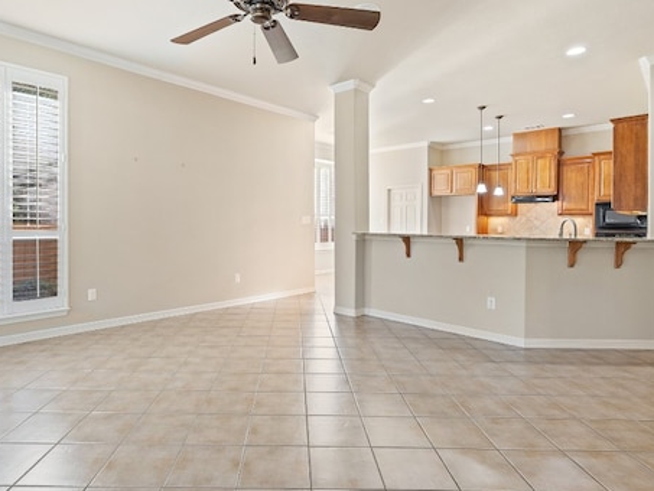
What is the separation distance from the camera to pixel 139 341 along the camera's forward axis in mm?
3801

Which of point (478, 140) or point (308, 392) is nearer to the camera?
point (308, 392)

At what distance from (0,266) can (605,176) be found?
8.26 m

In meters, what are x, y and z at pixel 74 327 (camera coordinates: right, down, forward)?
(-2.57, 0.82, 3.98)

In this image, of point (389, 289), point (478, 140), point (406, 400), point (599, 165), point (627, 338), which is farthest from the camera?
point (478, 140)

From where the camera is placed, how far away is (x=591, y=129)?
24.1ft

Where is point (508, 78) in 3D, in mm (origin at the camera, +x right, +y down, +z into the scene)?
(2108, -1967, 4918)

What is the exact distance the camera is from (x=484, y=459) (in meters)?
2.09

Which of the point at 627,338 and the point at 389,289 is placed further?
the point at 389,289

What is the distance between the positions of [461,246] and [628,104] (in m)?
3.90

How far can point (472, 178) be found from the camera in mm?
8371

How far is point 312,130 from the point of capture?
6.53 metres

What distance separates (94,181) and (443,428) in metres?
3.87

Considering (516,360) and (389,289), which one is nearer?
(516,360)

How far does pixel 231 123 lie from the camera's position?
210 inches

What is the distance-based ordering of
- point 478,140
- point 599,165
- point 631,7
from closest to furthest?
point 631,7, point 599,165, point 478,140

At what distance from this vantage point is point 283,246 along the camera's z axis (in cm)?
617

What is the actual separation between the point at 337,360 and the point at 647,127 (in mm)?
4412

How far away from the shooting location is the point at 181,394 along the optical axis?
267cm

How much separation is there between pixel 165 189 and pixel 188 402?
113 inches

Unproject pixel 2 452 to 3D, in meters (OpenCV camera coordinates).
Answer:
(-1.61, 1.02, 1.93)

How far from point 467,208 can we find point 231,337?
629cm

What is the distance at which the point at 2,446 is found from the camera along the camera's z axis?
1.98 metres
